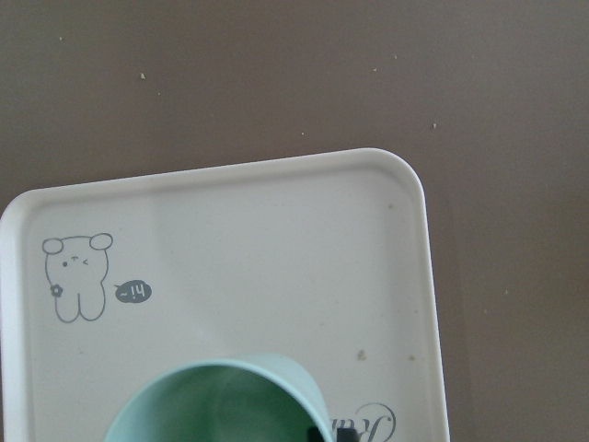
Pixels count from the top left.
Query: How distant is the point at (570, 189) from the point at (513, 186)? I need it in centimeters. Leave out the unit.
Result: 3.1
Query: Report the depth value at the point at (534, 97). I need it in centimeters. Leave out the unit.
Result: 25.6
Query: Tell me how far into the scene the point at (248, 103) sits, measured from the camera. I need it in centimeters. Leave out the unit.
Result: 29.4
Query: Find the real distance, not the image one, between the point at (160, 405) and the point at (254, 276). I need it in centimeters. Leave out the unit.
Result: 10.7
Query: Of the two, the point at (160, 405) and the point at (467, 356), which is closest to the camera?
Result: point at (160, 405)
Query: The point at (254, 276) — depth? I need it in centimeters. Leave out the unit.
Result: 28.5
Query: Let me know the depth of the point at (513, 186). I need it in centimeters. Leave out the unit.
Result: 25.6
